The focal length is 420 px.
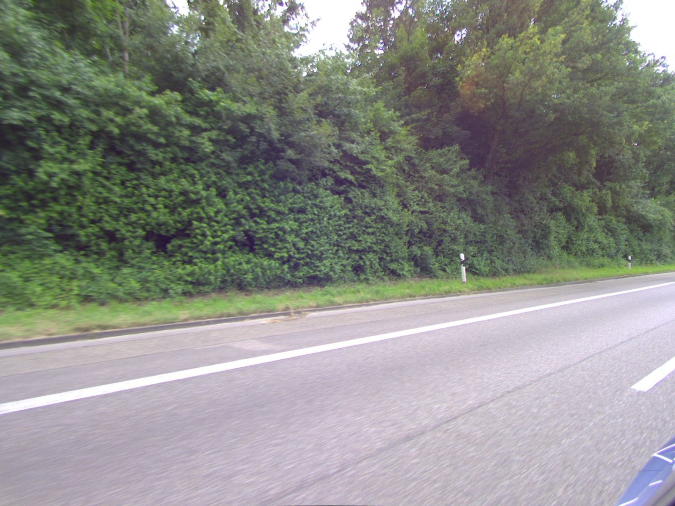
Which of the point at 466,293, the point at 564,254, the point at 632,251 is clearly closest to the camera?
the point at 466,293

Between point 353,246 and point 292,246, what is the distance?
258cm

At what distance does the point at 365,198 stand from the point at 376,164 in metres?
1.46

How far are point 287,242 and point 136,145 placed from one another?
464 centimetres

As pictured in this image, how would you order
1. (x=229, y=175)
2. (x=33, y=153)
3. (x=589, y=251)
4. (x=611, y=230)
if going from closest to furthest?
(x=33, y=153) → (x=229, y=175) → (x=589, y=251) → (x=611, y=230)

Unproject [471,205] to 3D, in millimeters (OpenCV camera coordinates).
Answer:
(6616, -2275, 20751)

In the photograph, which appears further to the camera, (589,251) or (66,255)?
(589,251)

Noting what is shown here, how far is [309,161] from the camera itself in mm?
13442

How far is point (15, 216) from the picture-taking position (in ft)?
29.9

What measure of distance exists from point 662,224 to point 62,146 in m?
48.5

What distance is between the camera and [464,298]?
1302 cm

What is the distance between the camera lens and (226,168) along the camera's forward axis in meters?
11.7

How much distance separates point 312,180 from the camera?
1435 cm

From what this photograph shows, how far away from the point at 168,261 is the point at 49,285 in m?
2.71

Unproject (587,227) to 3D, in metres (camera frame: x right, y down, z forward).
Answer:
(17.92, -1.74, 30.31)

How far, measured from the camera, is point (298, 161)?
43.0 ft

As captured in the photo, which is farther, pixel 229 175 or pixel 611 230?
pixel 611 230

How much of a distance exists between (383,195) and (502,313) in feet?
22.1

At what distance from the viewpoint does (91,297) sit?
9022 mm

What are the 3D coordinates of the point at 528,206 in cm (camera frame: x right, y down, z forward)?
(1164, -274, 2566)

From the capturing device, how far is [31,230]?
29.0 feet

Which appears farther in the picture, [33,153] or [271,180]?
[271,180]

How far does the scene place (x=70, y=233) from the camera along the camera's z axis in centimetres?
944
